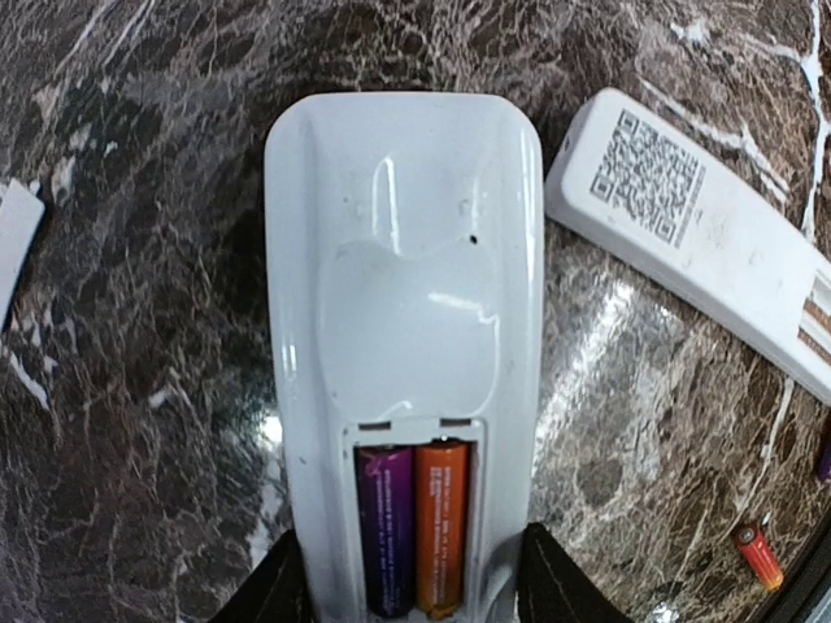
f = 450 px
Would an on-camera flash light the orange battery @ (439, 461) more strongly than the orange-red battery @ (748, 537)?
yes
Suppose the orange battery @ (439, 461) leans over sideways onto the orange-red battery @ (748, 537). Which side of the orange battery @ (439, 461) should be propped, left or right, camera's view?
right
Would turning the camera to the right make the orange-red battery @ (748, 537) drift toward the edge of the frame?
no
